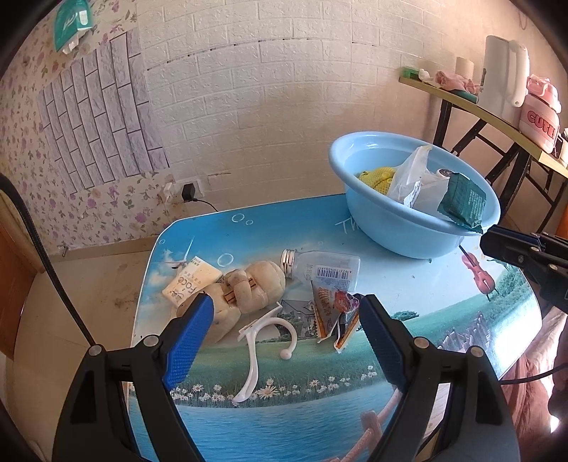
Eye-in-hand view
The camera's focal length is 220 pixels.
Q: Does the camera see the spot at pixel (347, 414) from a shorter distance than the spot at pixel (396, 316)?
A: Yes.
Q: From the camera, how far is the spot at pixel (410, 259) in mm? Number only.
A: 249
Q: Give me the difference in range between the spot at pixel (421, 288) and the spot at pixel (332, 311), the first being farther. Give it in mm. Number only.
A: 40
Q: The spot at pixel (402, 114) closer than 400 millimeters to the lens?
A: No.
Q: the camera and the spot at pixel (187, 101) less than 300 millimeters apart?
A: No.
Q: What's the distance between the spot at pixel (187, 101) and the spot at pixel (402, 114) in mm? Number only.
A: 787
